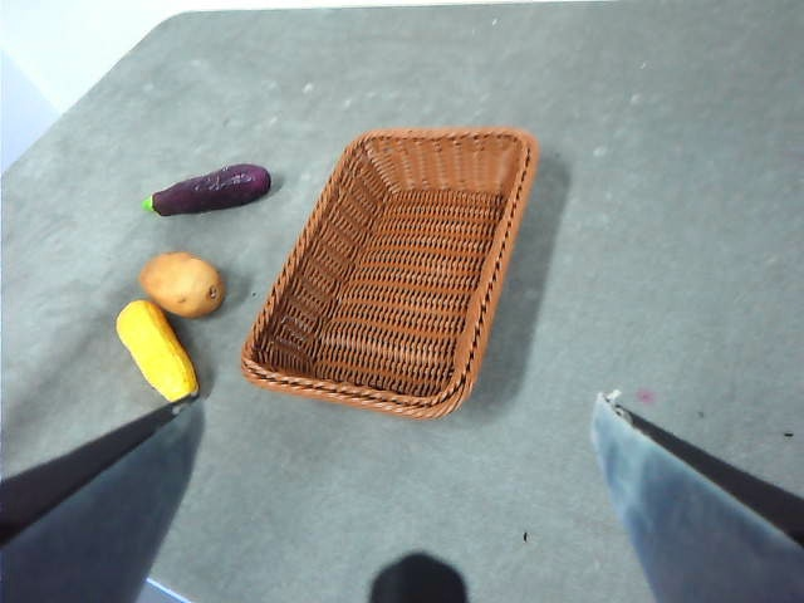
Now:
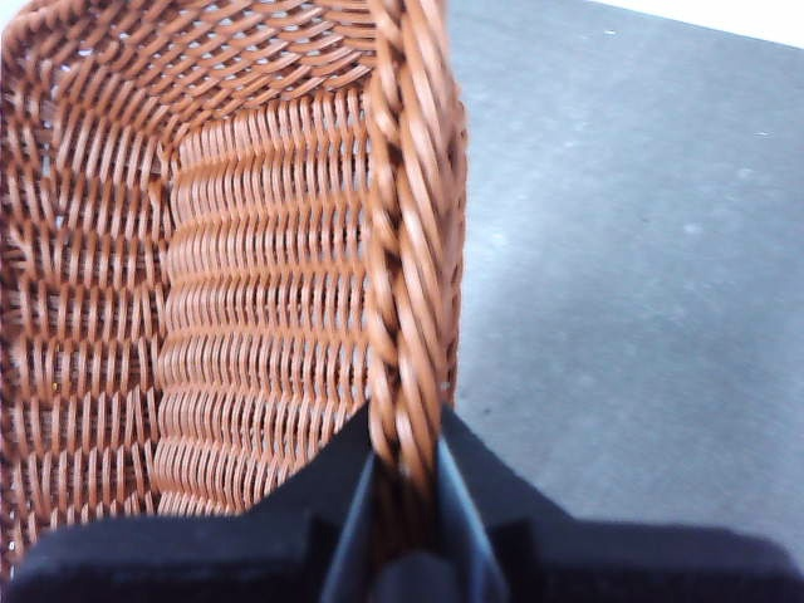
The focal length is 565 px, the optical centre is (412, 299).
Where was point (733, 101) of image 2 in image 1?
[613, 47]
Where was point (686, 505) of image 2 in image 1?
[646, 375]
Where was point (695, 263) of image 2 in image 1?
[608, 177]
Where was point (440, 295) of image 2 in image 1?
moved
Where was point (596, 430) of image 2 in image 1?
[550, 334]
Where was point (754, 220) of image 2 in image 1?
[652, 132]
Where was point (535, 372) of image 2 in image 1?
hidden
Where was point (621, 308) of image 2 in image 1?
[551, 230]
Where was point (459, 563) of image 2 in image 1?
on the gripper
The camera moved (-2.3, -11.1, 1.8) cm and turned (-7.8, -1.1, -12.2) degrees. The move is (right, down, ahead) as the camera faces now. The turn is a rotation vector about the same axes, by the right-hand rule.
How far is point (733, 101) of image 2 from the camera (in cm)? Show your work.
In image 1: (613, 47)
Lens distortion: small
Corrected for the turn = (613, 47) rotated by (7.8, 1.1, 12.2) degrees = (701, 1)
Shift in y = 1 − 101 = -100 px
Pixels from centre = 1 − 299 = -298 px
Depth = (focal length × move down − pixels from centre × move ahead) / shift = (565 × (-11.1) − (-298) × 1.8) / (-100) = (-6271.5 − (-536.4)) / (-100) = -5735.1 / (-100) = 57.4 cm
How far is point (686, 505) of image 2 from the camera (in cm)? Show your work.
In image 1: (646, 375)
Lens distortion: small
Corrected for the turn = (646, 375) rotated by (7.8, 1.1, 12.2) degrees = (642, 347)
Shift in y = 347 − 505 = -158 px
Pixels from centre = 347 − 299 = 48 px
Depth = (focal length × move down − pixels from centre × move ahead) / shift = (565 × (-11.1) − 48 × 1.8) / (-158) = (-6271.5 − 86.4) / (-158) = -6357.9 / (-158) = 40.2 cm
